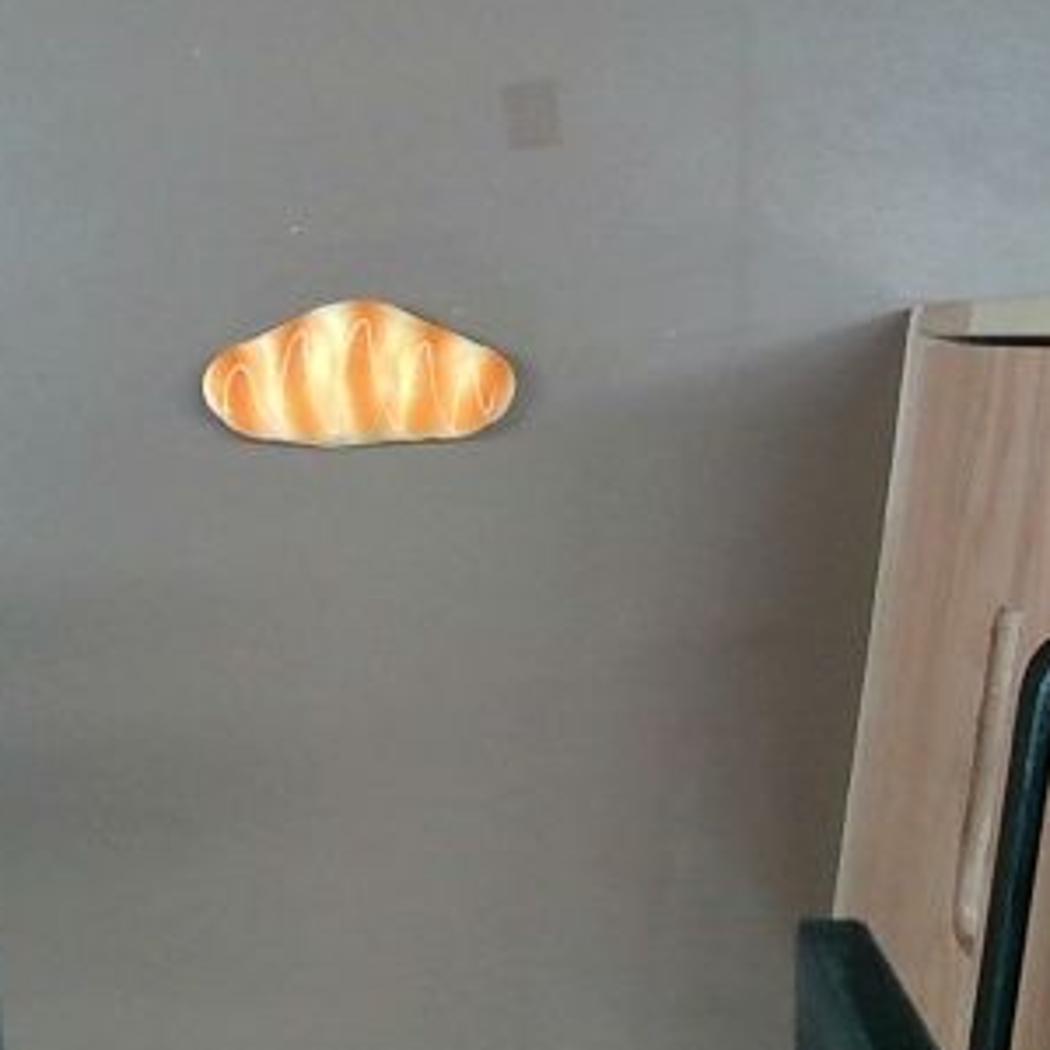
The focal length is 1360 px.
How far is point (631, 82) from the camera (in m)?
0.609
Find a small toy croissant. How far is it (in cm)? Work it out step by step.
Pixel: (358, 376)
Edges: (204, 372), (516, 372)
Span in pixels = 516 − 204 = 312 px
Actual span ≈ 13.6 cm
Depth = focal length × actual span ÷ span in pixels = 1360 × 13.6 ÷ 312 = 59.3 cm
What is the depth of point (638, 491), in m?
0.623
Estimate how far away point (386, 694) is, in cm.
63.1
